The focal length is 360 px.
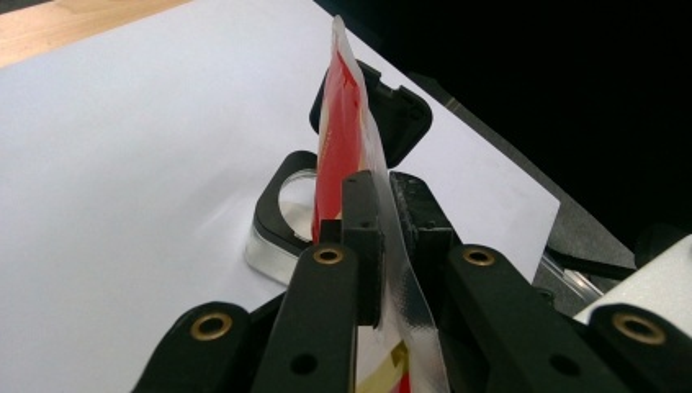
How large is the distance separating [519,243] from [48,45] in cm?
53.3

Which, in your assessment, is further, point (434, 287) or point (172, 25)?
point (172, 25)

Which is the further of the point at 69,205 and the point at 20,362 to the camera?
the point at 69,205

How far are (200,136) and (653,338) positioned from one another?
0.341 metres

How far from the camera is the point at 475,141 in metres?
0.467

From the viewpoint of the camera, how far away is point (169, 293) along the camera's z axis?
259 mm

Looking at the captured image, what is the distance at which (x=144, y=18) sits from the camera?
1.237ft

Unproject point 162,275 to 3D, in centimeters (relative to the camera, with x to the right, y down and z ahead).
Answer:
(-13.8, 6.0, 26.4)

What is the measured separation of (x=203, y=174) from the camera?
0.314 meters

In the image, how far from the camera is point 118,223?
270 mm

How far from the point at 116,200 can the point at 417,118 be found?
239 mm

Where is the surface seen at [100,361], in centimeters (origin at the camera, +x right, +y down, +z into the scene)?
(-15.9, 10.7, 22.7)

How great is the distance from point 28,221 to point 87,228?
3.6 centimetres

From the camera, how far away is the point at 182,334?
0.187 ft

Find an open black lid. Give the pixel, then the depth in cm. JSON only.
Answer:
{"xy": [403, 115], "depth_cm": 21.8}

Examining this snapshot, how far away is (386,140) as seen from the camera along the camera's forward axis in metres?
0.236

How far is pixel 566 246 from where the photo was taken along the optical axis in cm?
140.6

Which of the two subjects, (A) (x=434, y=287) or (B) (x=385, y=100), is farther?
(B) (x=385, y=100)
